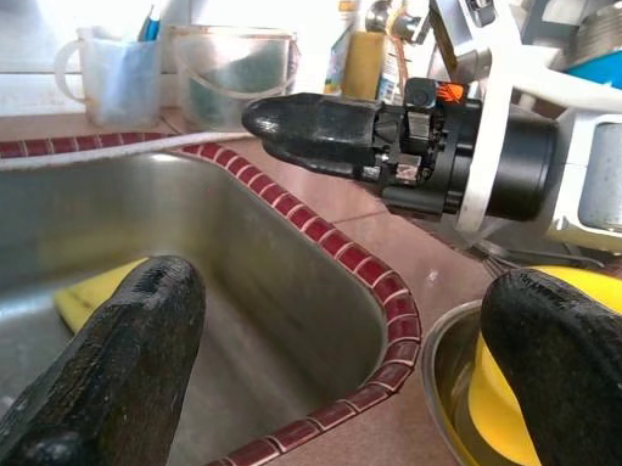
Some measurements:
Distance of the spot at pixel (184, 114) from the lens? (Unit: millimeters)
It's about 458mm away.
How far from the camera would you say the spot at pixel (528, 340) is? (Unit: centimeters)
That's 8.5cm.
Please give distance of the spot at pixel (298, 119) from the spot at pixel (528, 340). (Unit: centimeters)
The distance is about 16.6cm.
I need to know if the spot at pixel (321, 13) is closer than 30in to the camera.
yes
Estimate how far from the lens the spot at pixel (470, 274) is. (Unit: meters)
Its depth is about 0.325m.
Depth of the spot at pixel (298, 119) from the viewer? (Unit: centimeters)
It's about 22.8cm away.
